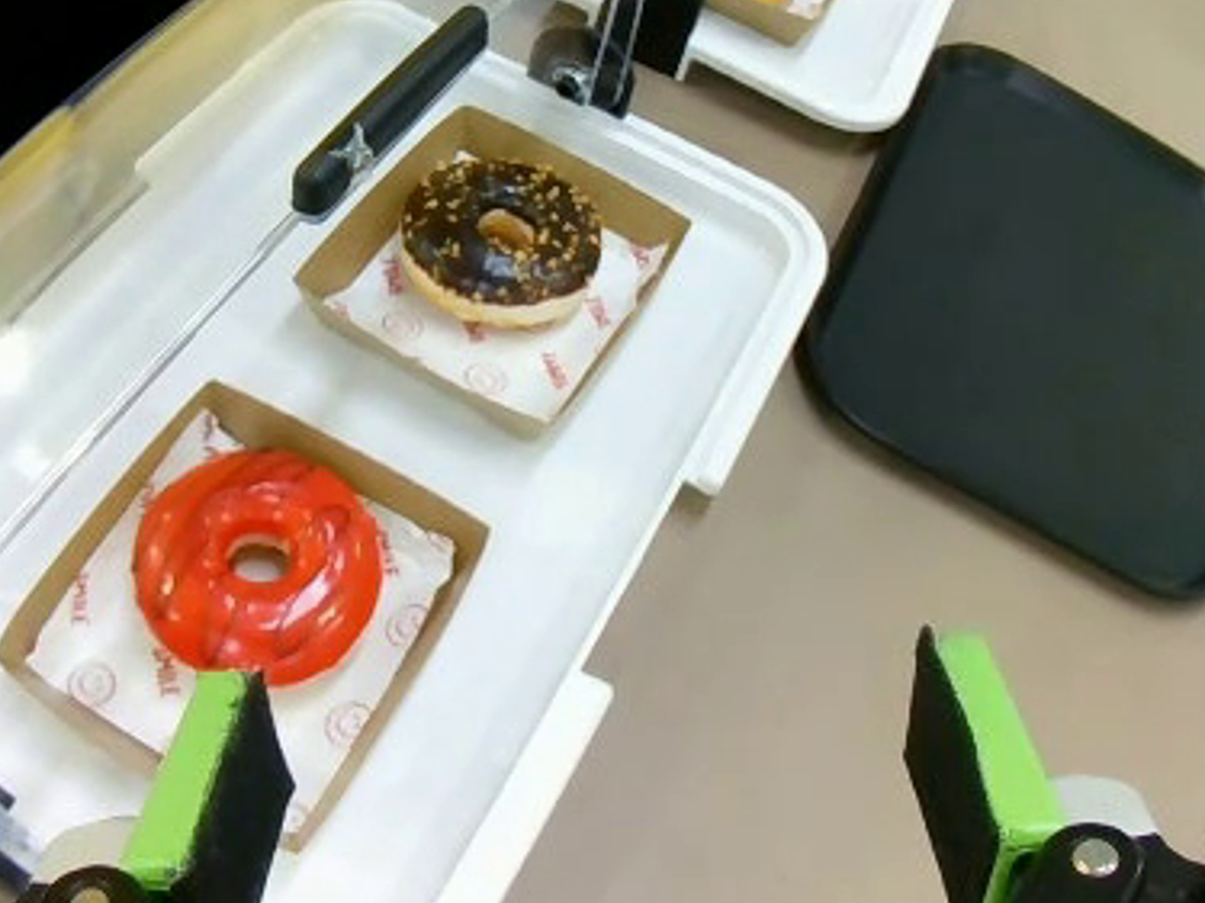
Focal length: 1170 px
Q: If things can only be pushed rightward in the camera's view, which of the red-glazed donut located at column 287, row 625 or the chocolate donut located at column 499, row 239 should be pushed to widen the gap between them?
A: the chocolate donut
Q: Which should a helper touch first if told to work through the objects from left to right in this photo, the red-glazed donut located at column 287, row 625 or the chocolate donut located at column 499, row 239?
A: the red-glazed donut
